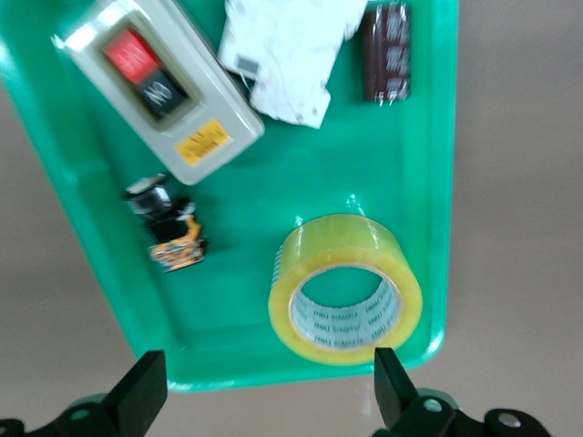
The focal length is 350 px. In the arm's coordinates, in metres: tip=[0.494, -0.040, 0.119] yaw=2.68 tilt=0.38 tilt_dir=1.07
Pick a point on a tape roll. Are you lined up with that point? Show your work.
Tape roll: pixel (341, 336)
Where the gripper would land: (283, 228)
Gap right in the image ≈ 0.045 m
Gap up in the image ≈ -0.082 m
Image right, in the arm's axes = (cos(yaw), sin(yaw)) = (cos(2.68), sin(2.68)) = (-0.895, 0.445)
Image up, in the arm's axes = (-sin(yaw), cos(yaw)) = (-0.445, -0.895)
Move = gap right · image right + gap up · image up = 0.045 · (-0.895, 0.445) + (-0.082) · (-0.445, -0.895) = (-0.004, 0.093) m
Goal = tip + move = (0.494, -0.040) + (-0.004, 0.093) = (0.490, 0.053) m
Distance to move = √((-0.004)² + 0.093²) = 0.093 m
Lined up (within 0.02 m)? 0.093 ≥ 0.02, so no
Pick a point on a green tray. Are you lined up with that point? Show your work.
Green tray: pixel (377, 163)
Where the gripper would land: (283, 228)
Gap right in the image ≈ 0.069 m
Gap up in the image ≈ 0.051 m
Image right, in the arm's axes = (cos(yaw), sin(yaw)) = (cos(2.68), sin(2.68)) = (-0.895, 0.445)
Image up, in the arm's axes = (-sin(yaw), cos(yaw)) = (-0.445, -0.895)
Move = gap right · image right + gap up · image up = 0.069 · (-0.895, 0.445) + 0.051 · (-0.445, -0.895) = (-0.084, -0.015) m
Goal = tip + move = (0.494, -0.040) + (-0.084, -0.015) = (0.410, -0.055) m
Distance to move = √((-0.084)² + (-0.015)²) = 0.085 m
Lined up (within 0.02 m)? 0.085 ≥ 0.02, so no
